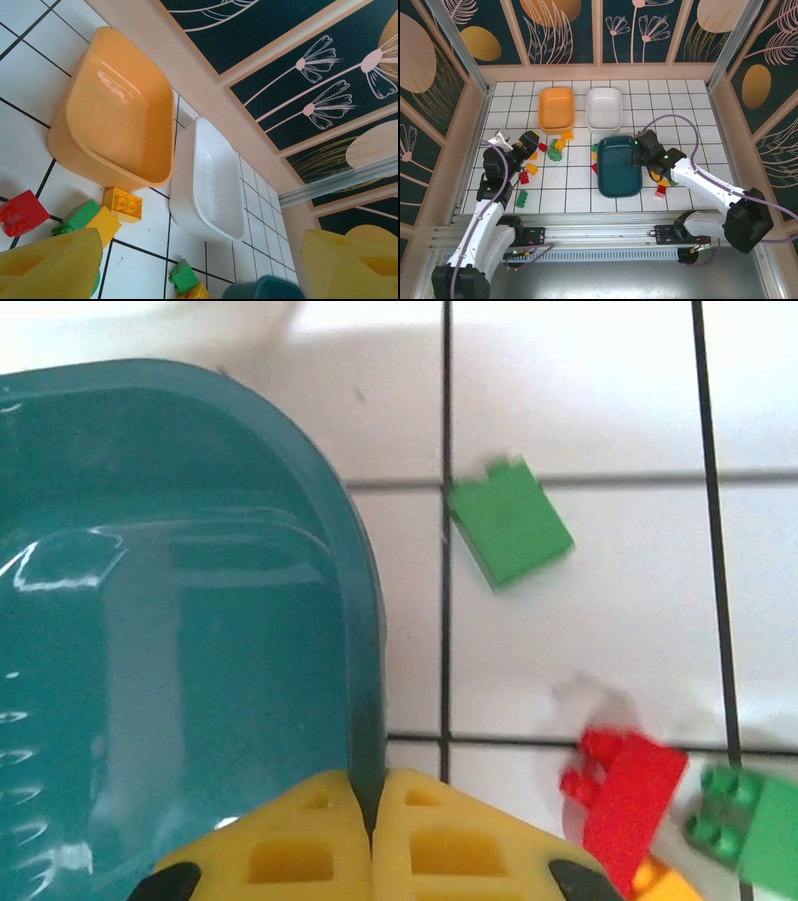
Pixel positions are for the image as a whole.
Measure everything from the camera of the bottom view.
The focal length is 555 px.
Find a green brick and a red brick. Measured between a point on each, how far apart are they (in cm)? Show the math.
Green brick: pixel (511, 520), depth ≈ 20.3 cm
Red brick: pixel (623, 784), depth ≈ 16.6 cm
Difference across the image ≈ 8.8 cm
Depth difference = 20.3 − 16.6 = 3.7 cm
Straight-line distance = √(difference across the image² + depth difference²) = √(8.8² + 3.7²) = 9.5 cm
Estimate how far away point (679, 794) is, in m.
0.190
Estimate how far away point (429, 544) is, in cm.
22.0
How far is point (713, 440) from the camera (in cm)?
21.1
